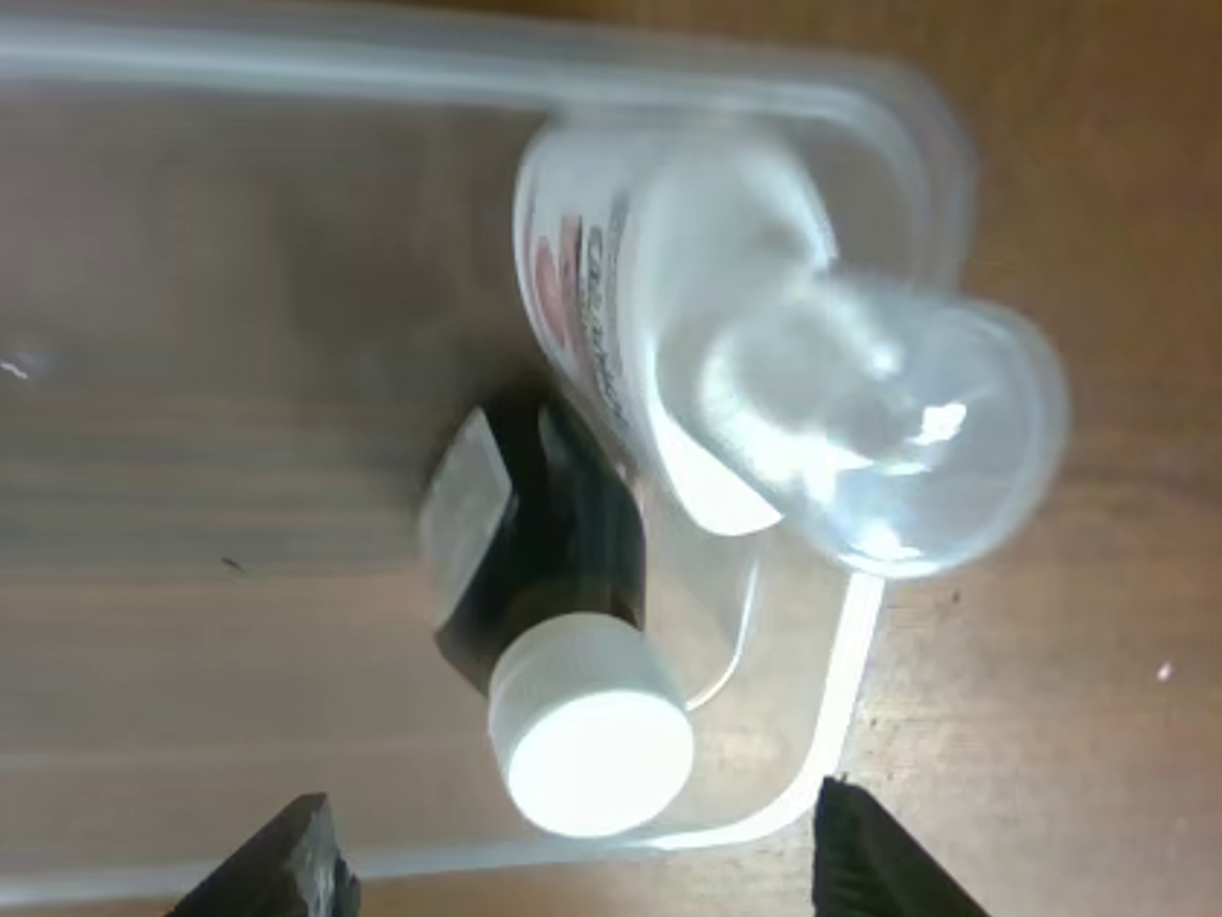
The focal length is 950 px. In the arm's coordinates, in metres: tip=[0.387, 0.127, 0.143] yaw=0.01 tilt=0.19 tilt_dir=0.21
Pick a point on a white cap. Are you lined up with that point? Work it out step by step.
White cap: at (589, 720)
Going straight down, the gripper lands at: (428, 411)
Offset right in the image ≈ 0.015 m
Offset up in the image ≈ -0.013 m
Image right, in the arm's axes = (cos(yaw), sin(yaw)) = (cos(0.01), sin(0.01)) = (1.000, 0.010)
Image up, in the arm's axes = (-sin(yaw), cos(yaw)) = (-0.010, 1.000)
Move = offset right × image right + offset up × image up = 0.015 × (1.000, 0.010) + (-0.013) × (-0.010, 1.000) = (0.015, -0.013) m
New position = tip + move = (0.387, 0.127) + (0.015, -0.013) = (0.402, 0.114) m
Length of the move = √(0.015² + (-0.013)²) = 0.01985 m
Lined up (within 0.02 m)? 0.01985 < 0.02, so yes
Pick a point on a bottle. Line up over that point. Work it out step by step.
Bottle: at (530, 528)
Going straight down, the gripper lands at: (428, 411)
Offset right in the image ≈ 0.014 m
Offset up in the image ≈ -0.002 m
Image right, in the arm's axes = (cos(yaw), sin(yaw)) = (cos(0.01), sin(0.01)) = (1.000, 0.010)
Image up, in the arm's axes = (-sin(yaw), cos(yaw)) = (-0.010, 1.000)
Move = offset right × image right + offset up × image up = 0.014 × (1.000, 0.010) + (-0.002) × (-0.010, 1.000) = (0.014, -0.002) m
New position = tip + move = (0.387, 0.127) + (0.014, -0.002) = (0.401, 0.125) m
Length of the move = √(0.014² + (-0.002)²) = 0.014 m
Lined up before the move (within 0.02 m)? 0.014 < 0.02, so yes
